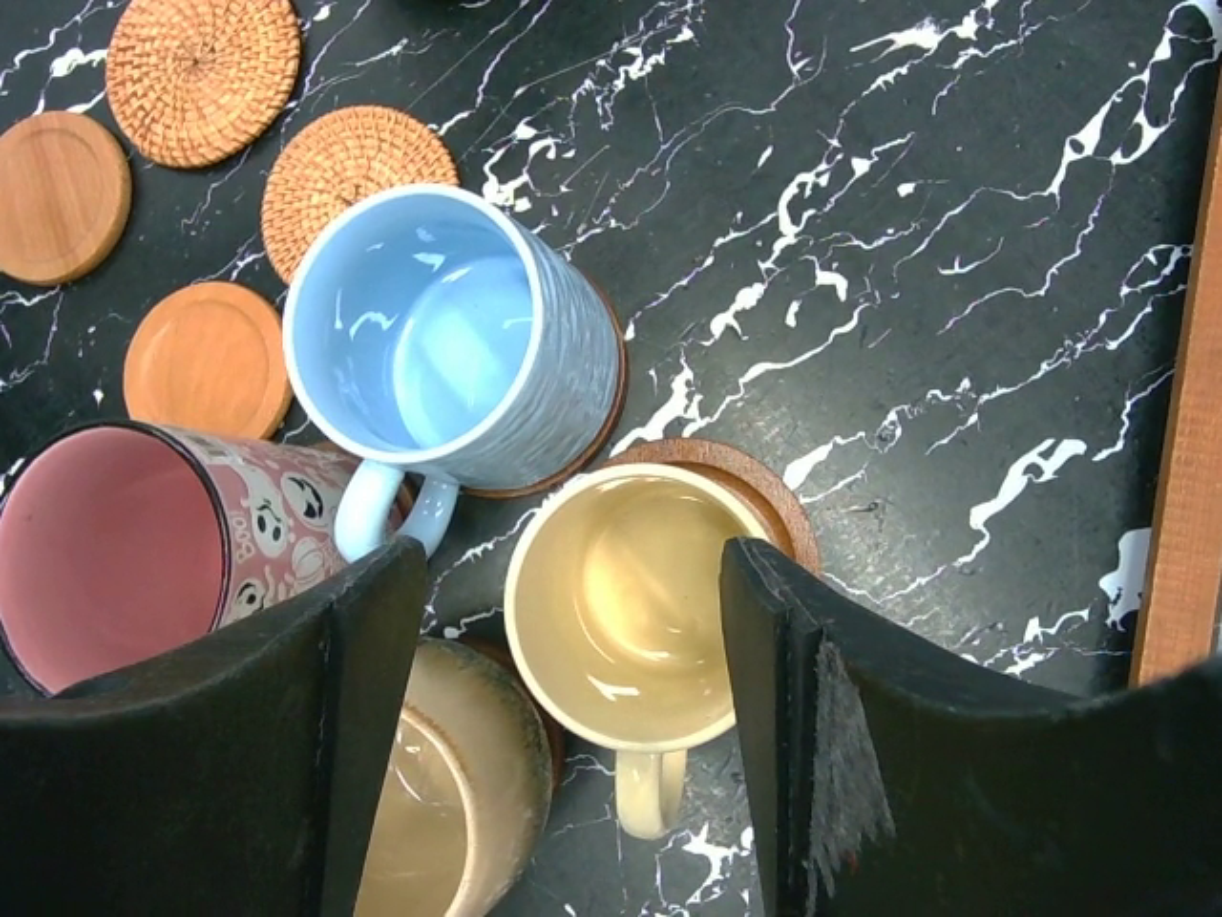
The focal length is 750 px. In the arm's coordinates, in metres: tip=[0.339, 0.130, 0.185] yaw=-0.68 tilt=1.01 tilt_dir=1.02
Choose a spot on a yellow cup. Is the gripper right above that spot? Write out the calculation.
Yellow cup: pixel (613, 606)
Spot straight below the gripper: (662, 551)
Gap right in the picture ≈ -0.019 m
Gap up in the picture ≈ -0.021 m
Picture right, in the arm's axes = (cos(yaw), sin(yaw)) = (cos(-0.68), sin(-0.68)) = (0.778, -0.629)
Picture up, in the arm's axes = (-sin(yaw), cos(yaw)) = (0.629, 0.778)
Move = gap right · picture right + gap up · picture up = -0.019 · (0.778, -0.629) + (-0.021) · (0.629, 0.778) = (-0.028, -0.004) m
Target = tip + move = (0.339, 0.130) + (-0.028, -0.004) = (0.311, 0.126) m
Length of the move = √((-0.028)² + (-0.004)²) = 0.028 m
Lined up (within 0.02 m)? 0.028 ≥ 0.02, so no
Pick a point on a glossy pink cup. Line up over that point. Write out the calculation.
Glossy pink cup: pixel (146, 535)
Spot straight below the gripper: (662, 551)
Gap right in the picture ≈ -0.174 m
Gap up in the picture ≈ 0.006 m
Picture right, in the arm's axes = (cos(yaw), sin(yaw)) = (cos(-0.68), sin(-0.68)) = (0.778, -0.629)
Picture up, in the arm's axes = (-sin(yaw), cos(yaw)) = (0.629, 0.778)
Move = gap right · picture right + gap up · picture up = -0.174 · (0.778, -0.629) + 0.006 · (0.629, 0.778) = (-0.132, 0.114) m
Target = tip + move = (0.339, 0.130) + (-0.132, 0.114) = (0.207, 0.244) m
Length of the move = √((-0.132)² + 0.114²) = 0.174 m
Lined up before the move (within 0.02 m)? 0.174 ≥ 0.02, so no
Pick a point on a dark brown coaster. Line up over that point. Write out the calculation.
Dark brown coaster: pixel (745, 476)
Spot straight below the gripper: (662, 551)
Gap right in the picture ≈ 0.034 m
Gap up in the picture ≈ 0.030 m
Picture right, in the arm's axes = (cos(yaw), sin(yaw)) = (cos(-0.68), sin(-0.68)) = (0.778, -0.629)
Picture up, in the arm's axes = (-sin(yaw), cos(yaw)) = (0.629, 0.778)
Move = gap right · picture right + gap up · picture up = 0.034 · (0.778, -0.629) + 0.030 · (0.629, 0.778) = (0.045, 0.002) m
Target = tip + move = (0.339, 0.130) + (0.045, 0.002) = (0.384, 0.132) m
Length of the move = √(0.045² + 0.002²) = 0.045 m
Lined up before the move (within 0.02 m)? 0.045 ≥ 0.02, so no
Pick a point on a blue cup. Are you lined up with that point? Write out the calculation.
Blue cup: pixel (451, 352)
Spot straight below the gripper: (662, 551)
Gap right in the picture ≈ -0.088 m
Gap up in the picture ≈ 0.085 m
Picture right, in the arm's axes = (cos(yaw), sin(yaw)) = (cos(-0.68), sin(-0.68)) = (0.778, -0.629)
Picture up, in the arm's axes = (-sin(yaw), cos(yaw)) = (0.629, 0.778)
Move = gap right · picture right + gap up · picture up = -0.088 · (0.778, -0.629) + 0.085 · (0.629, 0.778) = (-0.015, 0.121) m
Target = tip + move = (0.339, 0.130) + (-0.015, 0.121) = (0.324, 0.251) m
Length of the move = √((-0.015)² + 0.121²) = 0.122 m
Lined up (within 0.02 m)? 0.122 ≥ 0.02, so no
